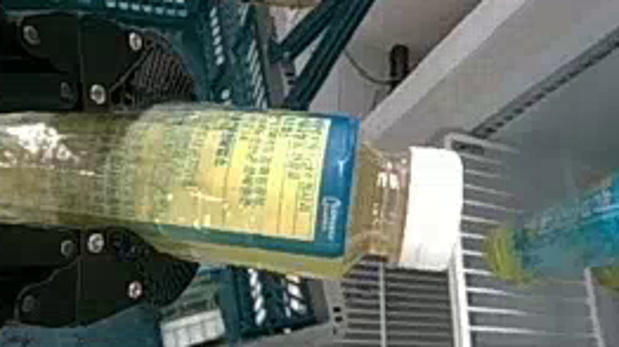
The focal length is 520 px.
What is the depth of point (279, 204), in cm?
14.7
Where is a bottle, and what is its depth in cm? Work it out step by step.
Position in the image: (246, 187)
Edge pixels: (188, 257), (202, 107)
Size in pixels = sqrt((202 - 188)^2 + (257 - 107)^2) = 151 px
Real size: about 4.7 cm
Distance = focal length * real size / size in pixels = 520 * 4.7 / 151 = 16.2 cm
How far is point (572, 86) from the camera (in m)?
0.453
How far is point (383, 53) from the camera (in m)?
1.609
